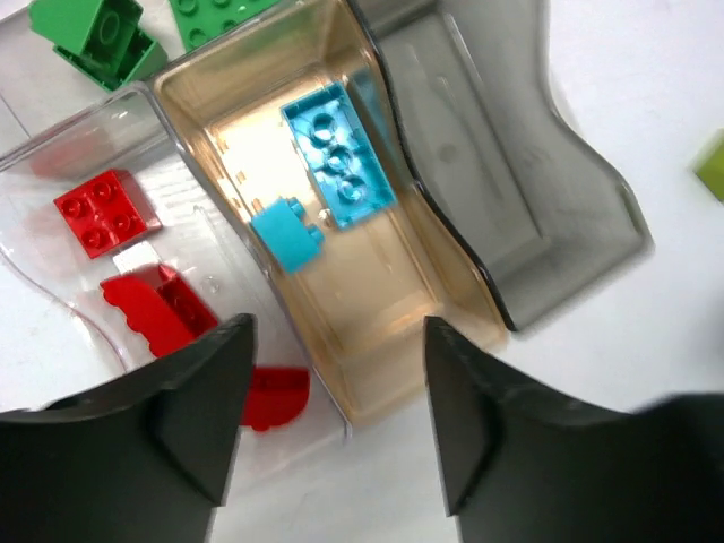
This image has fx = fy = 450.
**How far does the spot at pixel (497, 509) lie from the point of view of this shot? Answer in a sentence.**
The spot at pixel (497, 509) appears at a camera distance of 7.5 cm.

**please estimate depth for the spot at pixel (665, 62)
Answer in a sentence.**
The distance from the camera to the spot at pixel (665, 62) is 25.9 cm.

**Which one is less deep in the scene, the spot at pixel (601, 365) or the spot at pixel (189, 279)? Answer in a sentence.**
Of the spot at pixel (601, 365) and the spot at pixel (189, 279), the lower depth value goes to the spot at pixel (189, 279).

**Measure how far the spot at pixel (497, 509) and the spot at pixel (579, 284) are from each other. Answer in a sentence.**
Taking depth into account, the spot at pixel (497, 509) and the spot at pixel (579, 284) are 15.0 cm apart.

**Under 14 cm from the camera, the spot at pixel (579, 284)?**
no

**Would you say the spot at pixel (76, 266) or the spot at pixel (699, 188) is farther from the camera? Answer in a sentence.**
Between the spot at pixel (76, 266) and the spot at pixel (699, 188), the greater distance from the camera belongs to the spot at pixel (699, 188).

